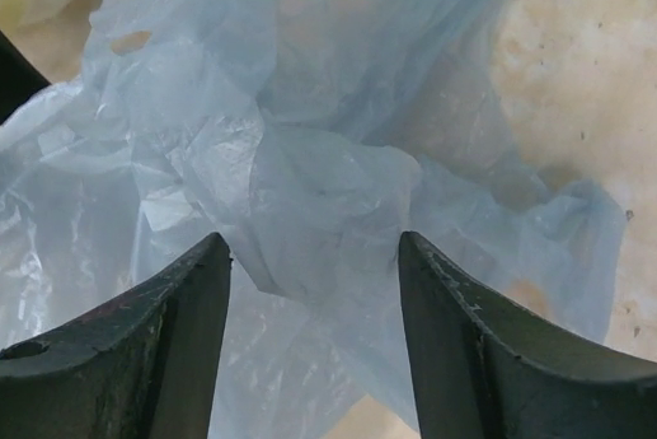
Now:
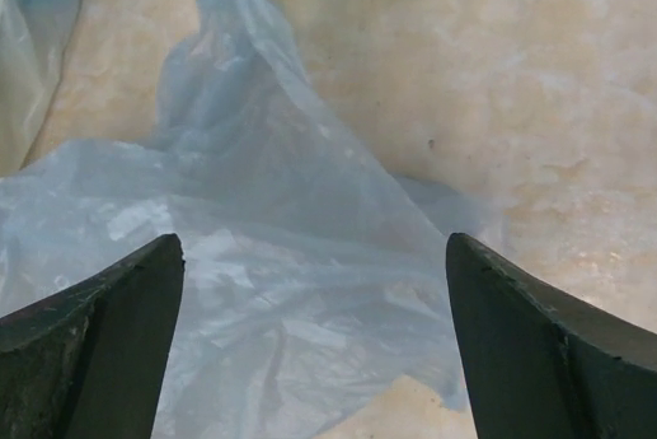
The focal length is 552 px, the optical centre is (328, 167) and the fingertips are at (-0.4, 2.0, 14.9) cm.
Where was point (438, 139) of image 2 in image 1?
[639, 213]
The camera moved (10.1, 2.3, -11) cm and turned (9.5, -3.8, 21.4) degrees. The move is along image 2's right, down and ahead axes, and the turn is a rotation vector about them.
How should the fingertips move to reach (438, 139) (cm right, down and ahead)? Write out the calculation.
Same point in image 1: (639, 213)
Lens distortion: small
With the camera's turn undone = (639, 213) rotated by (-9.5, 3.8, -21.4) degrees = (704, 177)
Shift in x = 704 - 438 = 266 px
Pixels from centre = 704 - 328 = 376 px
Depth = (focal length × move right - pixels from centre × move ahead) / shift = (552 × 10.1 - 376 × (-11)) / 266 = (5575.2 - (-4136)) / 266 = 9711.2 / 266 = 36.5 cm
Right of the camera = (x - centre x) × depth / focal length = (438 - 328) × 36.5 / 552 = 7.3 cm
Down from the camera = (y - centre y) × depth / focal length = (139 - 167) × 36.5 / 552 = -1.9 cm
From the fingertips = (right, down, depth) - fingertips = (7.3, -1.9, 36.5) - (-0.4, 2.0, 14.9) = (7.7, -3.9, 21.6) cm
Between the fingers? no
